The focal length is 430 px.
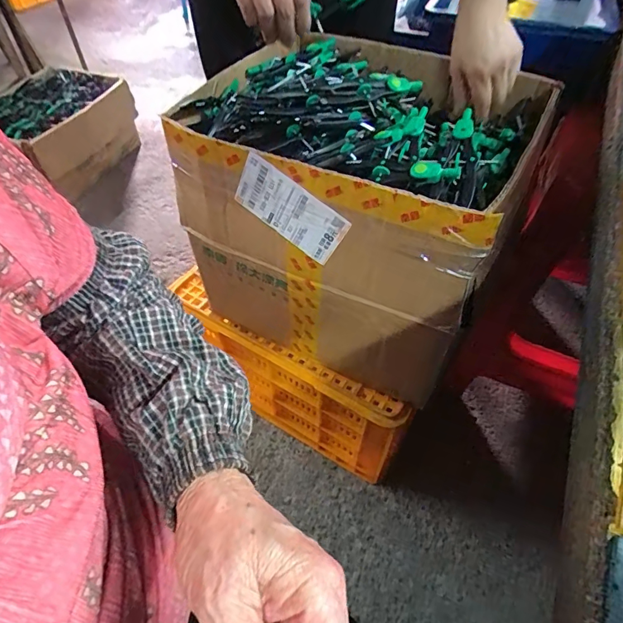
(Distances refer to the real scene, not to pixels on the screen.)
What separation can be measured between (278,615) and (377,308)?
1.210 feet

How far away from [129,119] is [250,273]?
142.2cm

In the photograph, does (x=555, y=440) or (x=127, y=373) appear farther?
(x=555, y=440)

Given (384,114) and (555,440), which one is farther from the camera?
(555,440)

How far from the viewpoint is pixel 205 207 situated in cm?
54.4

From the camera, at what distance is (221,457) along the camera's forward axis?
0.727 feet

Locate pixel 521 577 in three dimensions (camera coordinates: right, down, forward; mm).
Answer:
(356, 452, 724)

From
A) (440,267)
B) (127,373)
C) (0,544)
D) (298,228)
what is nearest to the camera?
(0,544)

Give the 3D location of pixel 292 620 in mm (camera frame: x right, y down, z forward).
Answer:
(-8, 128, 176)

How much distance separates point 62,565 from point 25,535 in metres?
0.03

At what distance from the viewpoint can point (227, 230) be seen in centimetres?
55.0

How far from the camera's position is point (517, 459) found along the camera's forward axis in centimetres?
88.1

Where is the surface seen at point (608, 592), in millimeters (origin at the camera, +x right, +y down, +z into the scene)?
(116, 110, 167)

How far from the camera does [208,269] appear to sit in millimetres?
649

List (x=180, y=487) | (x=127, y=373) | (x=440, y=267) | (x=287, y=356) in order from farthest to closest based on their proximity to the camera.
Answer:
(x=287, y=356) > (x=440, y=267) > (x=127, y=373) > (x=180, y=487)

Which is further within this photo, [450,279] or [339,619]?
[450,279]

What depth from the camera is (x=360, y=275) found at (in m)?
0.49

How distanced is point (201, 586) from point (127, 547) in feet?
0.35

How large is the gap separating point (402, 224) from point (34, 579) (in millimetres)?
367

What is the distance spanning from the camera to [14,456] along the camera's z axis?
171 millimetres

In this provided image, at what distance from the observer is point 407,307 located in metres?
0.49

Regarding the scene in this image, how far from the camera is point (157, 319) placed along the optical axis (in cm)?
29.5

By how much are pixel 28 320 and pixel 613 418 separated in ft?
0.99
